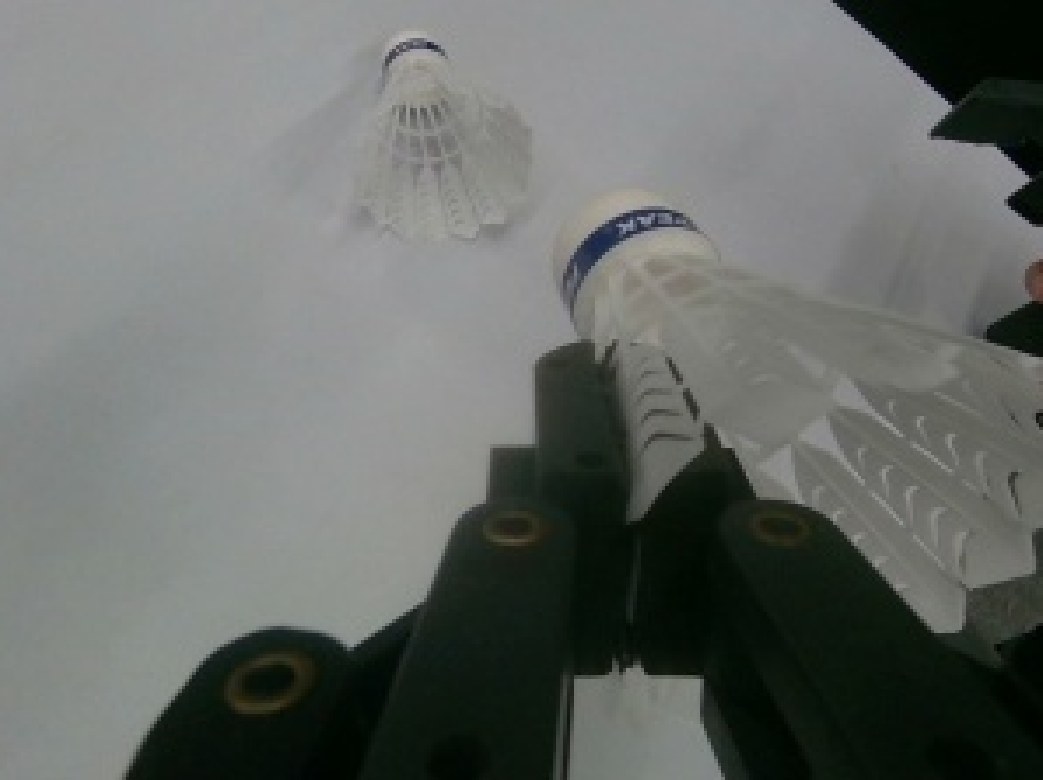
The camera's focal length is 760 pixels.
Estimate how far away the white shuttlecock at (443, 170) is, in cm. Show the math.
Real size: about 5.8 cm
Opposite edges: (429, 237), (464, 77)
Size in pixels = sqrt((464 - 429)^2 + (237 - 77)^2) = 164 px
Distance = focal length * real size / size in pixels = 760 * 5.8 / 164 = 26.9 cm
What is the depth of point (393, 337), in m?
0.258
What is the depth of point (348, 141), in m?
0.281
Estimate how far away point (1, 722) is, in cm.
18.2
